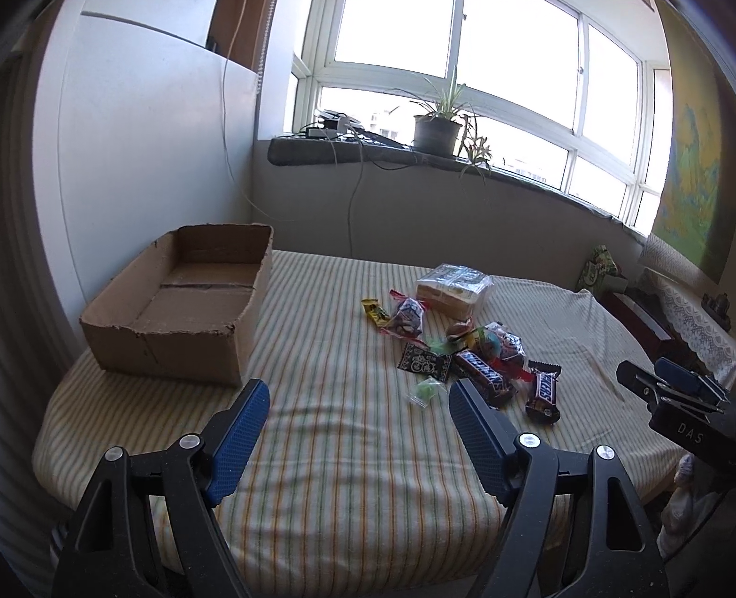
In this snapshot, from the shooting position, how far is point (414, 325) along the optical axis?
1.000 feet

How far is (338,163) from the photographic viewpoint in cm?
70.7

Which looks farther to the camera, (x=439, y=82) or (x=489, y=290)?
(x=439, y=82)

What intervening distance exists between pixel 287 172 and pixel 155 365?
0.664 metres

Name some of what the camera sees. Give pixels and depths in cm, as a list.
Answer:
- striped tablecloth [318,416]: 20.8 cm
- white cabinet [145,172]: 28.8 cm
- empty cardboard box [182,303]: 30.0 cm

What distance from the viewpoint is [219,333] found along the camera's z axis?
0.185m

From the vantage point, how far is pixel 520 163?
4.593ft

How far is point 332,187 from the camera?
739mm

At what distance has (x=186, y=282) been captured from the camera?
338 mm

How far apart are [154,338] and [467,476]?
0.255 meters

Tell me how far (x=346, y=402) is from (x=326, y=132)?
78.2 centimetres

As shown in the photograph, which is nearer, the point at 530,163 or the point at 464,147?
the point at 464,147

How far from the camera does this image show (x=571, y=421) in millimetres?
220

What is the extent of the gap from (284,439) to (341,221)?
67.8cm

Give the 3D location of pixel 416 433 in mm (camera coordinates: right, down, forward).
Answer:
(38, 106, 207)

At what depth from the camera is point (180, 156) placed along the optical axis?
1.203 ft

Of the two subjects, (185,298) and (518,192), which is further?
(518,192)

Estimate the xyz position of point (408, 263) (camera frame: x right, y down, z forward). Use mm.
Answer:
(121, -105, 851)
